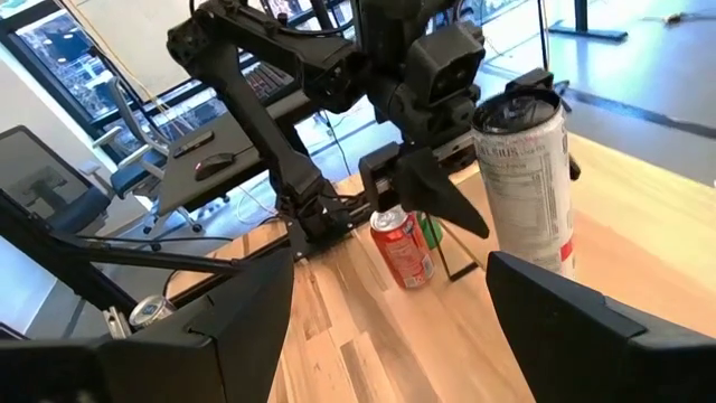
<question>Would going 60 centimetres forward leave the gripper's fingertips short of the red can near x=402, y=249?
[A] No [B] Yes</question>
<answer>A</answer>
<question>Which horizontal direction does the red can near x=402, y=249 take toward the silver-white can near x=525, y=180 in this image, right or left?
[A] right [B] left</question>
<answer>A</answer>
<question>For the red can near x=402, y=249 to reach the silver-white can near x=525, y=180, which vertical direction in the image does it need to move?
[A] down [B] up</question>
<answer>B</answer>
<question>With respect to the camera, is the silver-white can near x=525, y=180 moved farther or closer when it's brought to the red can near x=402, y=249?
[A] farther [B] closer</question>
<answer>A</answer>
